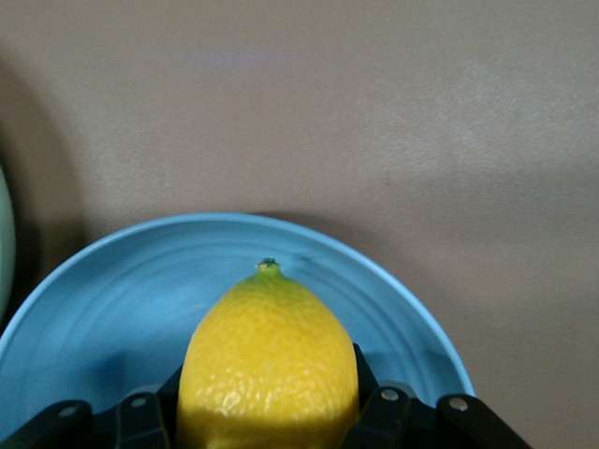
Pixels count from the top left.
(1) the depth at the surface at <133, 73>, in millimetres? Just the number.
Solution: 150
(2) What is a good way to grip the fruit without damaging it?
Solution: Gently, around its middle
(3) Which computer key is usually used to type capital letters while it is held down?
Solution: The Shift key
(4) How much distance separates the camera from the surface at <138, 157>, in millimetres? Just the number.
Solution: 153
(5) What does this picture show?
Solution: A yellow lemon with a greenish tip sits between black gripper fingers, with a blue plate behind it on a plain greyish-brown surface.
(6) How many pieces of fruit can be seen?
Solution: There is one piece of fruit.
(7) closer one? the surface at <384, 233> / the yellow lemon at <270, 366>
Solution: yellow lemon at <270, 366>
